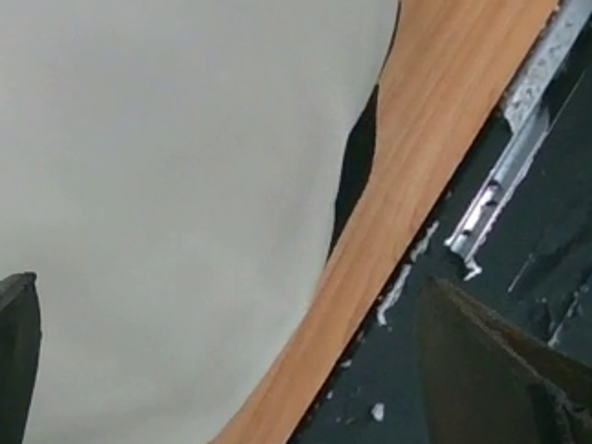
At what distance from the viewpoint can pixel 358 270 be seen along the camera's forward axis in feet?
0.961

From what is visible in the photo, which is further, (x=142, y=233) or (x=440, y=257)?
(x=440, y=257)

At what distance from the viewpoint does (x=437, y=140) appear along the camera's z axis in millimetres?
297

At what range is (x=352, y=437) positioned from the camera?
29.5 cm

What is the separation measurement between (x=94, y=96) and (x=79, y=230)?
0.039 meters

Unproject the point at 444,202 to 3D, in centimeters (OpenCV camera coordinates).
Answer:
(5.4, -0.7, 29.8)

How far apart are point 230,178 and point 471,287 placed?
0.114m

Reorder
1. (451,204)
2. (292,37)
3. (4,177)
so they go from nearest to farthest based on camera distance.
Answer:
(4,177), (292,37), (451,204)

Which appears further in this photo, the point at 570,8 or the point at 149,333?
the point at 570,8

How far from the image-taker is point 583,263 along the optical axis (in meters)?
0.306

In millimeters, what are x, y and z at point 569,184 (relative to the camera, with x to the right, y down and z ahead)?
(102, -14, 305)

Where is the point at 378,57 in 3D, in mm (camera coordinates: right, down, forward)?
(25, -50, 244)

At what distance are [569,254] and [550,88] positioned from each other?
62 millimetres

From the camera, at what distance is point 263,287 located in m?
0.237

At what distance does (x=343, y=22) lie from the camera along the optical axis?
0.240m

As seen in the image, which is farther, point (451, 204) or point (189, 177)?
point (451, 204)

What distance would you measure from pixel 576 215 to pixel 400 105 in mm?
79

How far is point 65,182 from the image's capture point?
0.220 meters

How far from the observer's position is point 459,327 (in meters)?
0.125

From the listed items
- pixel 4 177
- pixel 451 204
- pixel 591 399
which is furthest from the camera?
pixel 451 204

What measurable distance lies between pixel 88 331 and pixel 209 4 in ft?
0.337

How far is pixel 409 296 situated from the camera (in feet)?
0.973

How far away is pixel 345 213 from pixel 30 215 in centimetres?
10.7
